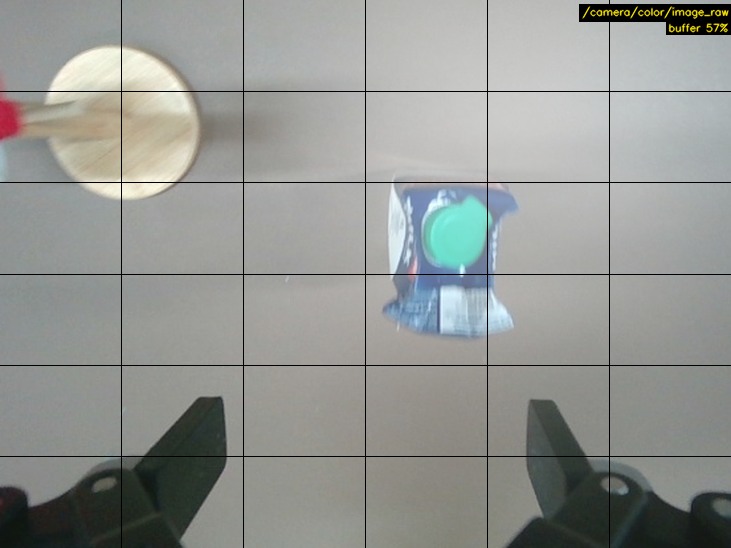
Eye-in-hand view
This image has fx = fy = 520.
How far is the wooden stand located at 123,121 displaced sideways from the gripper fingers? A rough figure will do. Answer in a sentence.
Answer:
Relative to the jaws, the side-to-side position of the wooden stand located at 123,121 is 22 cm left.
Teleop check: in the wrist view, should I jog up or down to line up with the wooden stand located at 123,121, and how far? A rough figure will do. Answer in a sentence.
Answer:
In the gripper's frame, the wooden stand located at 123,121 sits relative to its pointing line, up or down, at 13 cm up.
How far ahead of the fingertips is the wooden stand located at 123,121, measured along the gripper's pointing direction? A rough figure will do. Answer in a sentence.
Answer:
Only counting the approach direction, the wooden stand located at 123,121 is forward of the fingertip plane by 26 cm.
